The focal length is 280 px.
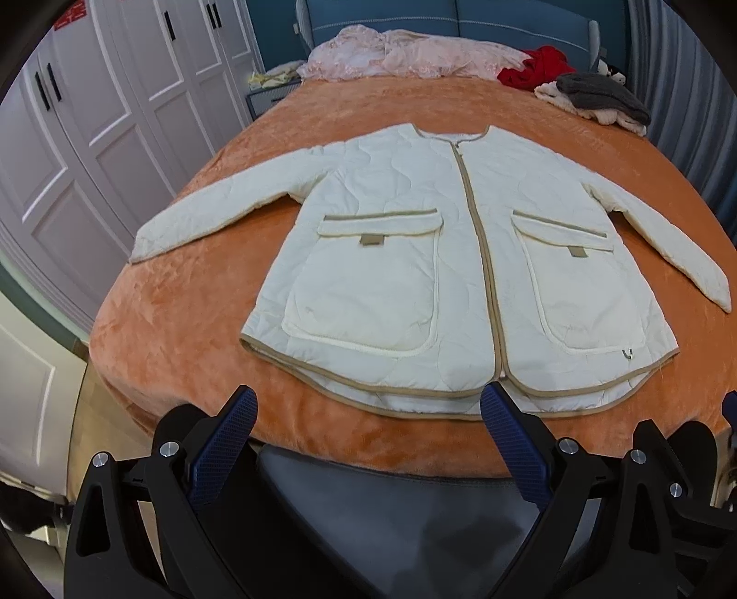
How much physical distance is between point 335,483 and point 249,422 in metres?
0.188

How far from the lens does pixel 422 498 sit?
8.73 inches

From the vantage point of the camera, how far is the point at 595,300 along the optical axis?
0.251 metres

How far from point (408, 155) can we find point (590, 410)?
19.06 inches

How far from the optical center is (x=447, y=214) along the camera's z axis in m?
0.363

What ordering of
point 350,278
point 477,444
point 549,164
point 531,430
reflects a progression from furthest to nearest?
point 549,164 → point 350,278 → point 477,444 → point 531,430

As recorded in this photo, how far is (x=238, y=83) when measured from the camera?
1312 millimetres

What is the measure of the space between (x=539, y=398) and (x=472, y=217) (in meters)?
0.249

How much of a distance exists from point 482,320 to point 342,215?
9.15 inches

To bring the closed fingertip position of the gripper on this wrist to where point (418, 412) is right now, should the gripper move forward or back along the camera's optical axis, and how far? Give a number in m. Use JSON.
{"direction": "forward", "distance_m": 0.104}

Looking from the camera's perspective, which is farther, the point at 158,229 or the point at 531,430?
the point at 158,229

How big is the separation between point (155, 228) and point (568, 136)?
1075mm

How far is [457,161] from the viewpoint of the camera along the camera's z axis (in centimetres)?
44.5

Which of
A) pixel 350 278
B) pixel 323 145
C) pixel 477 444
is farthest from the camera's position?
pixel 323 145

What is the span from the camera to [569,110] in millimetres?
705

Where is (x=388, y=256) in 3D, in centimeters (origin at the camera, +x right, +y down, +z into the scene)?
(2.2, -6.0, 32.0)

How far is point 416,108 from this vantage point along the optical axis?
68.7 cm

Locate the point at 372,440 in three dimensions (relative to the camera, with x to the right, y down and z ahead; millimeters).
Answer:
(3, 120, 242)

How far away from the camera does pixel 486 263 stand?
0.304 meters

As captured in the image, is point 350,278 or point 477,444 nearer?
point 477,444

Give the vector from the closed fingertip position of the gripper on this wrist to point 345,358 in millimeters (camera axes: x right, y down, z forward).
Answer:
(-21, 10, 128)

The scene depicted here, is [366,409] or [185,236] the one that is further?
[185,236]

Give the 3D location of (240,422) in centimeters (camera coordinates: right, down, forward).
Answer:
(-4.8, 4.2, 9.3)

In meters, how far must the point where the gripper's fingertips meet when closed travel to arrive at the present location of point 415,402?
0.121

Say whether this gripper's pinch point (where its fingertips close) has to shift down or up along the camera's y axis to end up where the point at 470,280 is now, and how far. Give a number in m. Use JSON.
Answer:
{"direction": "up", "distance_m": 0.065}

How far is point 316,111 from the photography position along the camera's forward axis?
0.762 metres

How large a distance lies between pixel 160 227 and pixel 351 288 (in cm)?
46.1
